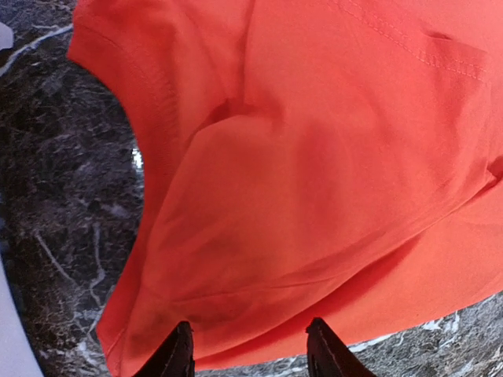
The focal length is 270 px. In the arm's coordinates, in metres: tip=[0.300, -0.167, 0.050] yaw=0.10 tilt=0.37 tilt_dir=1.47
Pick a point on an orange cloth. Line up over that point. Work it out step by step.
Orange cloth: pixel (320, 137)
Spot straight below the gripper: (245, 298)
Offset right in the picture ≈ 0.037 m
Offset up in the picture ≈ 0.076 m
Picture right, in the arm's axes = (cos(yaw), sin(yaw)) = (cos(0.10), sin(0.10)) = (0.995, 0.100)
Picture up, in the arm's axes = (-sin(yaw), cos(yaw)) = (-0.100, 0.995)
Move = offset right · picture right + offset up · picture up = 0.037 · (0.995, 0.100) + 0.076 · (-0.100, 0.995) = (0.029, 0.079) m
New position = tip + move = (0.300, -0.167) + (0.029, 0.079) = (0.329, -0.088) m
Distance to move = √(0.029² + 0.079²) = 0.084 m
Lined up already (within 0.02 m)? 0.084 ≥ 0.02, so no
